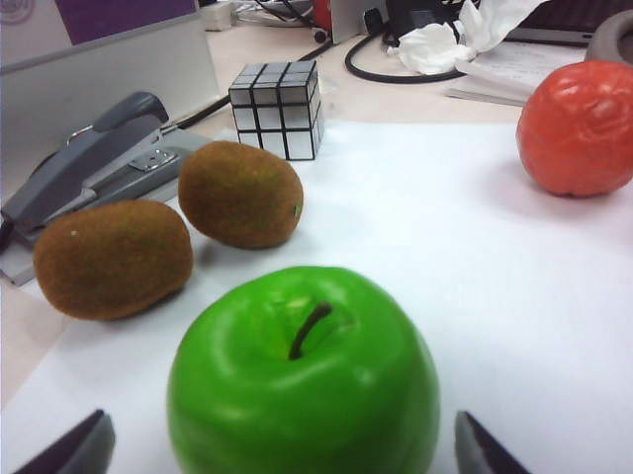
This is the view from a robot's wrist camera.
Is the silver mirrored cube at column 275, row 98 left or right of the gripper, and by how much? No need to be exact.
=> left 3 centimetres
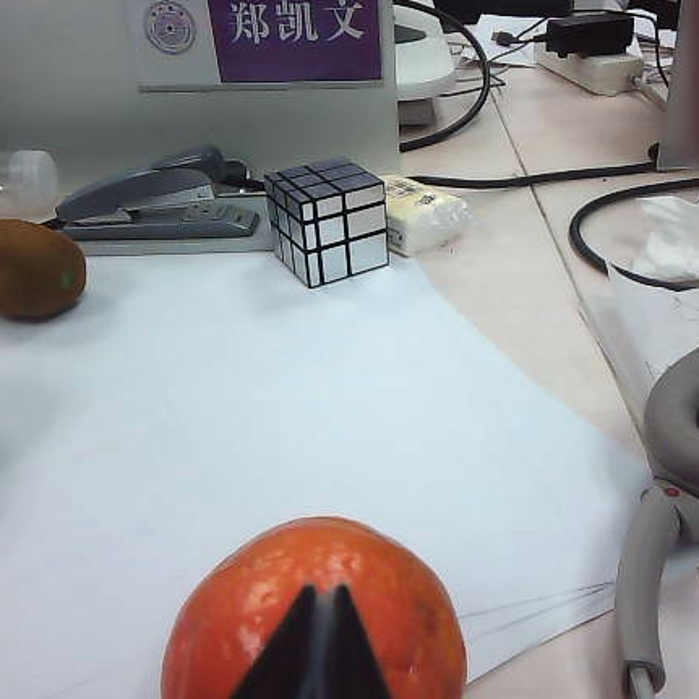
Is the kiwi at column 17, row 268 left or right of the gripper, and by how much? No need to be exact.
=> left 21 centimetres
